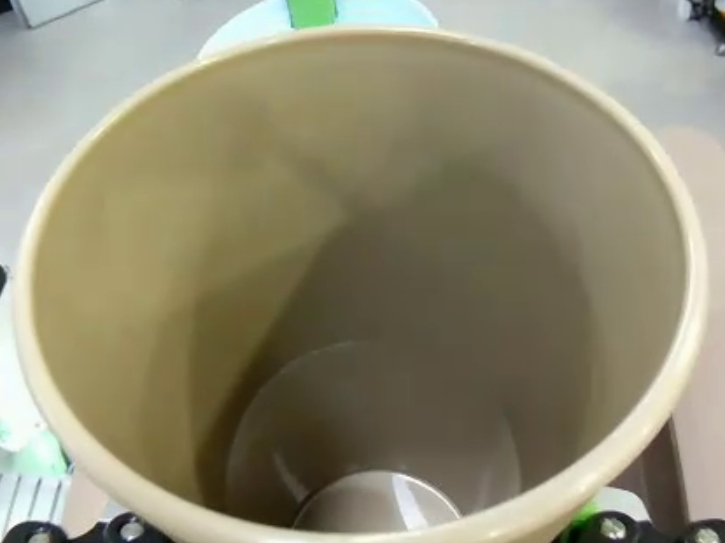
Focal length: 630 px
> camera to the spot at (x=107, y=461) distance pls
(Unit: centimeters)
6.2 cm
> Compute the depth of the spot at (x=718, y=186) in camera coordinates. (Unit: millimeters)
539 mm
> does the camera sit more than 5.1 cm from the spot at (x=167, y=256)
Yes
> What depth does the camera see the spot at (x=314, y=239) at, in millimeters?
140 mm
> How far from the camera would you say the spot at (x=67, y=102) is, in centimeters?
276.7 cm
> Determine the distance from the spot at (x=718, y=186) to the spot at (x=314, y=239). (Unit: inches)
21.1 in
